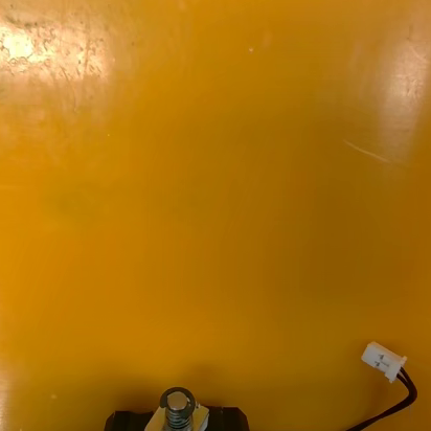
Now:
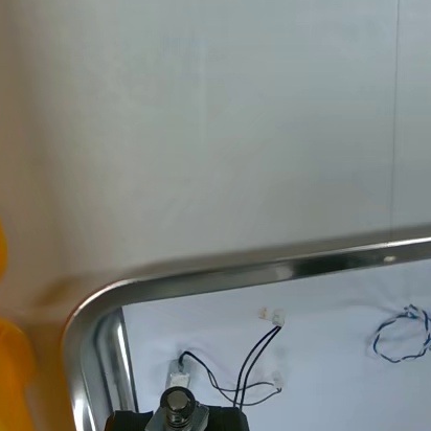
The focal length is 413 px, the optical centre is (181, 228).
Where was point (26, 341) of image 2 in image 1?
out of view
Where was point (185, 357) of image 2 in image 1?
out of view
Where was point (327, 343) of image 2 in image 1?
out of view
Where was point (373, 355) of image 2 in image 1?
out of view
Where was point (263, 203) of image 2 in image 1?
out of view
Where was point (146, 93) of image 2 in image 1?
out of view
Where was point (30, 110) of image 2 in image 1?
out of view
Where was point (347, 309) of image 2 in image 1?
out of view
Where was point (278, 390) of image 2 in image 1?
out of view
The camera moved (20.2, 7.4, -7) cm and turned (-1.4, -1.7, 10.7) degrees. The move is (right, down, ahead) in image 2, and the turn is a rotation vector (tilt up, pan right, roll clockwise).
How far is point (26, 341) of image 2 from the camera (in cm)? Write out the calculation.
Match in image 1: out of view, so can't triangulate
Depth ≈ 21.1 cm
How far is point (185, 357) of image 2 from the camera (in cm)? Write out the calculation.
Match in image 1: out of view, so can't triangulate
Depth ≈ 22.6 cm
